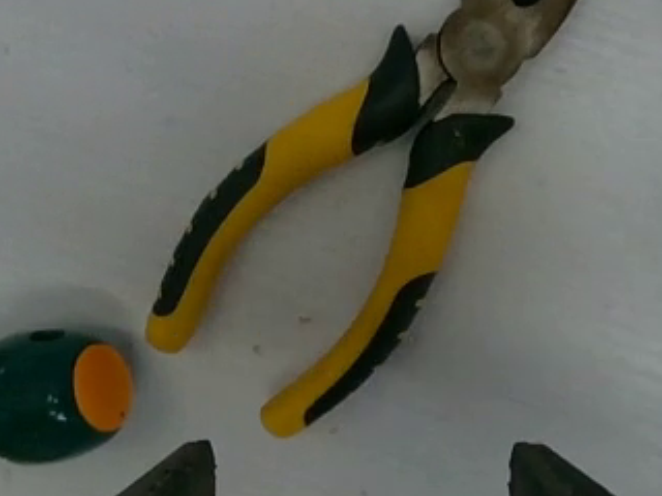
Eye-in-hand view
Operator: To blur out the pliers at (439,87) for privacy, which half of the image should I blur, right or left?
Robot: right
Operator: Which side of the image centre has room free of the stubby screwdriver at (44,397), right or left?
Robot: right
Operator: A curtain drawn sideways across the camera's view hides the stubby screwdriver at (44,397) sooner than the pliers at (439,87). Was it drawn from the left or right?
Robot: left
